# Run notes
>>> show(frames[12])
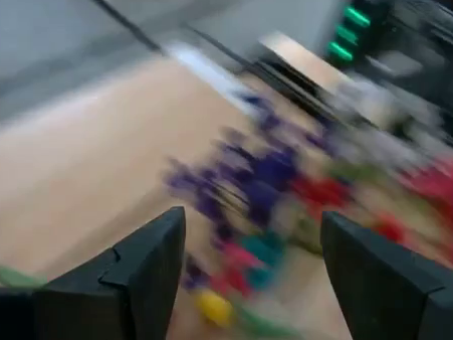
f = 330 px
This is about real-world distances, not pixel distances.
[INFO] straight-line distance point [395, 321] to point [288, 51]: 32.4 inches
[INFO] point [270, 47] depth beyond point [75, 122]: 15.2 inches
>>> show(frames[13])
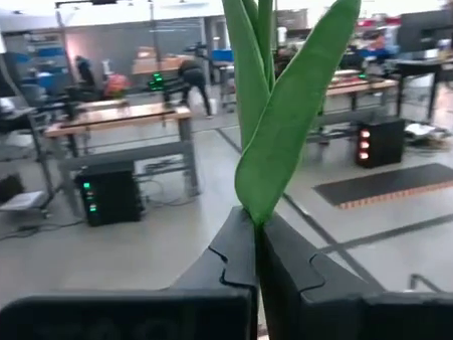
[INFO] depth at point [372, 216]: 100.4 inches
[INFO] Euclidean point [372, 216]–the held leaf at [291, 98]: 108.0 inches
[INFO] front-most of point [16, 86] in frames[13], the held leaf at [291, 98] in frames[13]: the held leaf at [291, 98] in frames[13]
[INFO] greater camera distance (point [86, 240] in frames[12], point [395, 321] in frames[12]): point [86, 240] in frames[12]
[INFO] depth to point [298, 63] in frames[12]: 31.1 inches
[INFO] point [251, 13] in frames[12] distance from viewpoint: 96.0 inches
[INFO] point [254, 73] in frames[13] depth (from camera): 3.5 inches
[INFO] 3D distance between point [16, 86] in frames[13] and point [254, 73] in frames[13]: 131.2 inches
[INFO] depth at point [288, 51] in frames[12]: 32.0 inches
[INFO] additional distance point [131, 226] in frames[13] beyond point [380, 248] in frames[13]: 21.4 inches
